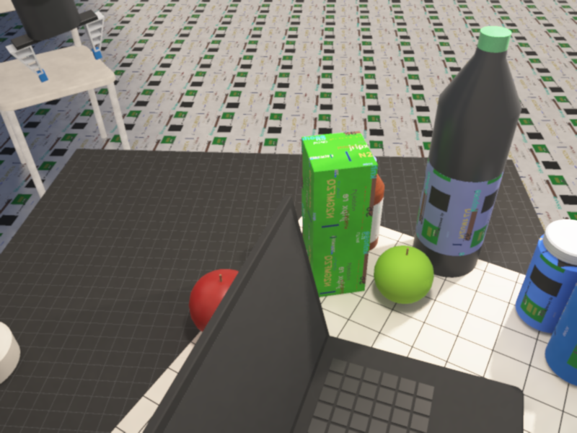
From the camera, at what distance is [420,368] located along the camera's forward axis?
57.4 centimetres

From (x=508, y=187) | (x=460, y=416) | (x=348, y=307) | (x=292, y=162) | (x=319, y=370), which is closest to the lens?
(x=460, y=416)

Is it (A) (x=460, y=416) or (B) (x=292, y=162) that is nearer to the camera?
(A) (x=460, y=416)

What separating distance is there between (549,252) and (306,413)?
0.31 m

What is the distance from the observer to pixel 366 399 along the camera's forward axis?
1.792 ft

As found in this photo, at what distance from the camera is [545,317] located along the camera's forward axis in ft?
1.97

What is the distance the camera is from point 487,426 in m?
0.52

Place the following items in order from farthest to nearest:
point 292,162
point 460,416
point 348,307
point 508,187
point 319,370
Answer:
1. point 292,162
2. point 508,187
3. point 348,307
4. point 319,370
5. point 460,416

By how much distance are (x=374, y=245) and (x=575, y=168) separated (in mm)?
1950

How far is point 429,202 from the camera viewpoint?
64.6cm

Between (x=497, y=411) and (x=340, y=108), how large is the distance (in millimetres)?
2366

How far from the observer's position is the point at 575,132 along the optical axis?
253.5cm

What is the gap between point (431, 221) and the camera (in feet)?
2.15

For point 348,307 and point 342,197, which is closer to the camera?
point 342,197

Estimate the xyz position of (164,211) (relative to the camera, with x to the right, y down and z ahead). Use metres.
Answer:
(-0.192, -0.007, 0.815)

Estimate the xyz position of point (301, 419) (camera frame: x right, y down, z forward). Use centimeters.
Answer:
(1.3, 20.5, 53.0)

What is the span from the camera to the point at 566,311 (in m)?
0.54

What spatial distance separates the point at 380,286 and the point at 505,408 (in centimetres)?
18.8

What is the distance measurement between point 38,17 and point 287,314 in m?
0.51

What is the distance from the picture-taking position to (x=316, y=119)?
8.812 feet

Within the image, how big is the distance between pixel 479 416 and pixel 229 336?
293 millimetres

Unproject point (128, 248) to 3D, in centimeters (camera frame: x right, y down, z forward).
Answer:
(-22.9, 4.6, 75.2)

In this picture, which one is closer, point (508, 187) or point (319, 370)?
point (319, 370)
